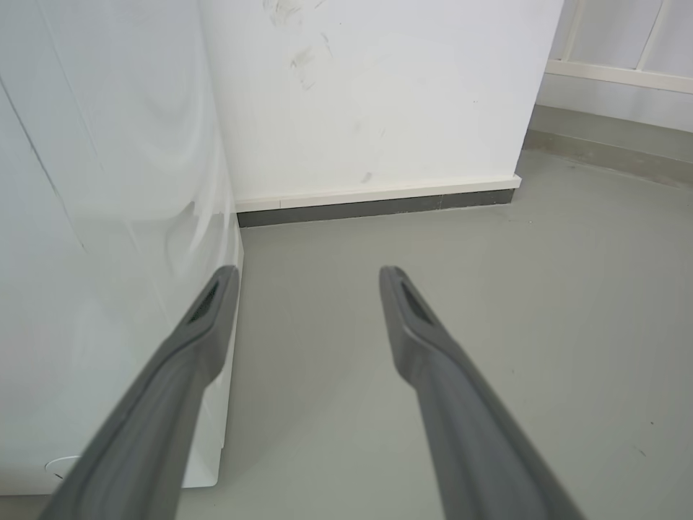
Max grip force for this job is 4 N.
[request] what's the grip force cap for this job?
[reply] 4 N
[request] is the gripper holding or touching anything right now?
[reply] It isn't holding anything; the fingers are open with nothing between them.
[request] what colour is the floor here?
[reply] Grey
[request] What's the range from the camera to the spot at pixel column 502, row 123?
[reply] Approx. 0.845 m
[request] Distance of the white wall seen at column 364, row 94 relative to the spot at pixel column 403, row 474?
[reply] Approx. 0.682 m
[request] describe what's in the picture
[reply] Two grey gripper fingers point out over a smooth floor, with a glossy white panel on the left, a scuffed white wall ahead and a pale panelled surface at the upper right.
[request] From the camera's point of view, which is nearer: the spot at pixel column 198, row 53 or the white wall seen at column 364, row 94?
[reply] The spot at pixel column 198, row 53
